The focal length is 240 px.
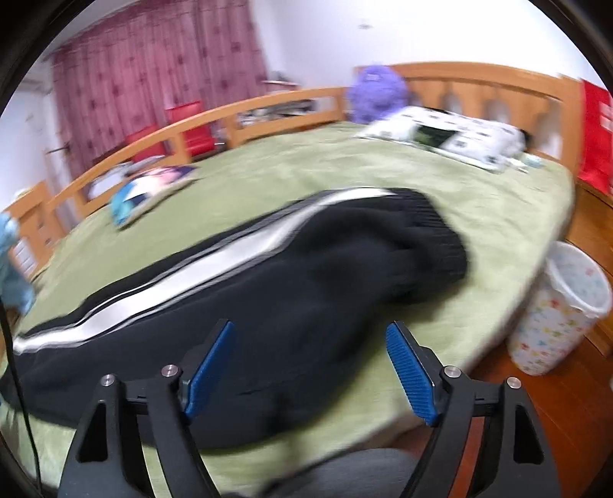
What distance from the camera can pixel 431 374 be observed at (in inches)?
2.77

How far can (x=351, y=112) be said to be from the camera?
1174mm

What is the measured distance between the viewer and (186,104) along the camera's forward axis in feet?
5.449

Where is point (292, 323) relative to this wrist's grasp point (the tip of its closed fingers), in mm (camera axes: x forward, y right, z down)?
(67, -17, 17)

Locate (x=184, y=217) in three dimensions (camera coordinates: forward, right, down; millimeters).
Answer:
(510, -308, -107)

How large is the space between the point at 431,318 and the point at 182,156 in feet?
3.956

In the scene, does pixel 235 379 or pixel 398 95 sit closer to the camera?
pixel 235 379

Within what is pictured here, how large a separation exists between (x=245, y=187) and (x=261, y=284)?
42.6 centimetres

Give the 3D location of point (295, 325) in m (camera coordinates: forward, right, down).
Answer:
(0.194, -0.014, 0.054)

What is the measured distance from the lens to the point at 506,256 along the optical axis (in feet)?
0.781

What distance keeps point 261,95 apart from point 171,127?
1700mm

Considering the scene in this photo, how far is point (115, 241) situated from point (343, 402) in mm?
707

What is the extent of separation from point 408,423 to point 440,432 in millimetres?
161

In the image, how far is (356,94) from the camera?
1051mm

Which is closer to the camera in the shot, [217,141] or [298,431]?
[298,431]

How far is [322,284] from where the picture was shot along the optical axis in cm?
21.6

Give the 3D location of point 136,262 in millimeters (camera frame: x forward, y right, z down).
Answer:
(383, -355, 3)

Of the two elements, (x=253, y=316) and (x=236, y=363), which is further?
(x=253, y=316)

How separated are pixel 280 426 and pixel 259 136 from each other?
4.145 feet

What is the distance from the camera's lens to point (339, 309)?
18.0cm

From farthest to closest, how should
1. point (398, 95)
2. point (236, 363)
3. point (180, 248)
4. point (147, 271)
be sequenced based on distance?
point (398, 95) → point (180, 248) → point (147, 271) → point (236, 363)

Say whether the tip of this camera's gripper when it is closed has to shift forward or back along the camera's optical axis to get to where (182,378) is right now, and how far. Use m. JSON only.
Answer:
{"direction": "back", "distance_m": 0.064}

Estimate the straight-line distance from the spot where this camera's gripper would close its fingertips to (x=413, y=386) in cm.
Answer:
6.6

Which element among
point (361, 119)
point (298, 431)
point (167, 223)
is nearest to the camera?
point (298, 431)

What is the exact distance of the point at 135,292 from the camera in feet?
0.872

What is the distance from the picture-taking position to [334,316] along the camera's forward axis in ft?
0.591

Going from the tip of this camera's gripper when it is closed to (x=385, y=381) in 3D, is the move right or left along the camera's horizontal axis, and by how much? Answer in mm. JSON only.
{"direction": "right", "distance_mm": 59}
